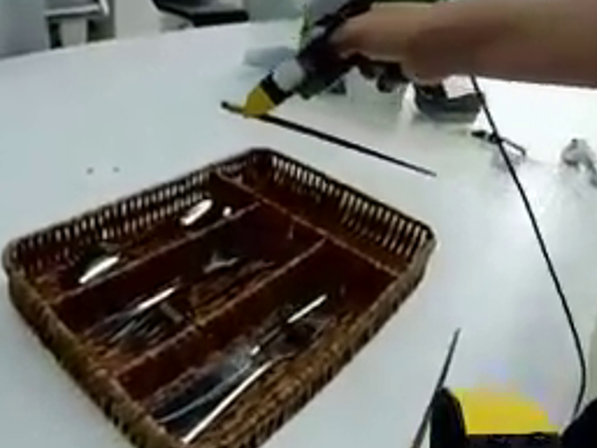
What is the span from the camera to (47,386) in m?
0.316

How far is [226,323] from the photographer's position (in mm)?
384

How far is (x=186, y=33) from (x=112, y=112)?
61.7 cm

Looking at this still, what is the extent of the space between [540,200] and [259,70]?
25.68 inches

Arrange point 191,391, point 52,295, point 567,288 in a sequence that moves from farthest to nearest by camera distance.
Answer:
point 567,288
point 52,295
point 191,391

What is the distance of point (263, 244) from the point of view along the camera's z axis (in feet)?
1.659

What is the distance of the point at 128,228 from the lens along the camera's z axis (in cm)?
47.0

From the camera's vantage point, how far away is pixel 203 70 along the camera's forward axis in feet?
3.208

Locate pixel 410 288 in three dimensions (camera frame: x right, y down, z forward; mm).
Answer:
(112, 65, 476)

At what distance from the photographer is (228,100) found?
857 mm

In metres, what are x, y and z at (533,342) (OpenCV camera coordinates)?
(0.251, 0.128, 0.461)

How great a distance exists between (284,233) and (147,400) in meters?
0.227

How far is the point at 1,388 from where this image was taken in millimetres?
300

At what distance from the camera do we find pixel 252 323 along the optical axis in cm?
41.0

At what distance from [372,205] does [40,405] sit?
1.265 ft

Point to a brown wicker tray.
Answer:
(221, 302)

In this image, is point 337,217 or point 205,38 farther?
point 205,38

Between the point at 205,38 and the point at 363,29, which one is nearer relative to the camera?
the point at 363,29
